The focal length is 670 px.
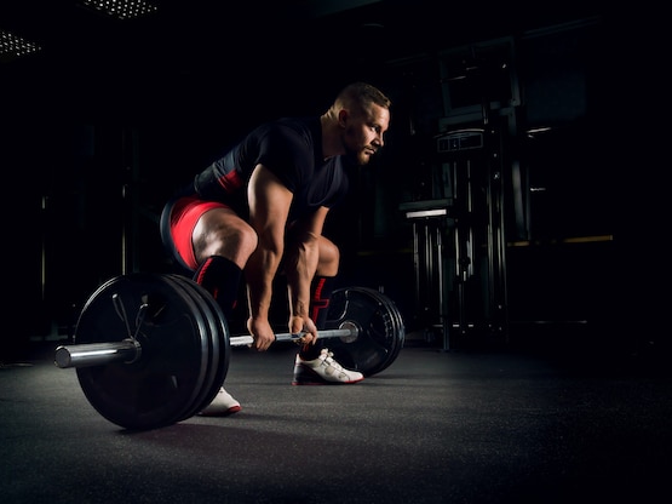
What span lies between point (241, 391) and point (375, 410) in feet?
2.20

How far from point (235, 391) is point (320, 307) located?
17.4 inches

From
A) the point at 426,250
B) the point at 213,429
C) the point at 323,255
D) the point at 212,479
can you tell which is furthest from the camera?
the point at 426,250

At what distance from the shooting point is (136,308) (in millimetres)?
1523

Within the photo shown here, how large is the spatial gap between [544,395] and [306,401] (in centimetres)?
76

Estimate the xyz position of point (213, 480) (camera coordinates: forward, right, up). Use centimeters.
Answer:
(108, -20, -37)

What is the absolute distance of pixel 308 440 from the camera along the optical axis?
143 centimetres

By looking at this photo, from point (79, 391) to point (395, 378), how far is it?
1201 millimetres

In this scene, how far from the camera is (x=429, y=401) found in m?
2.03

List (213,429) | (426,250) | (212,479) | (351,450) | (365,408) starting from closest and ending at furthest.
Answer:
(212,479) < (351,450) < (213,429) < (365,408) < (426,250)

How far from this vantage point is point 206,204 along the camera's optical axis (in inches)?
79.7

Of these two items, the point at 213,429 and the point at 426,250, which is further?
the point at 426,250

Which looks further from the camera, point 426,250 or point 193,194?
point 426,250

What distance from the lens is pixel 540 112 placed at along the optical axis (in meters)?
5.14

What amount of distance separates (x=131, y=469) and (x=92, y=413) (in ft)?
2.54

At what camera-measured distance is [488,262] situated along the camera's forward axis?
4.53 m

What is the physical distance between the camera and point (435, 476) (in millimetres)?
1086

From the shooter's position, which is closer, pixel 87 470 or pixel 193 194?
pixel 87 470

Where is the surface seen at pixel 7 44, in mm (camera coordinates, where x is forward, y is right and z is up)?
(5029, -2455, 1553)

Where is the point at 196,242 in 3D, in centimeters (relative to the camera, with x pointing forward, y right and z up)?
(192, -40, 3)

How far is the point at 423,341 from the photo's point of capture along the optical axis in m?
5.04

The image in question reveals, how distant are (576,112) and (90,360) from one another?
14.5 ft

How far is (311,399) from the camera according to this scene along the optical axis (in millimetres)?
2123
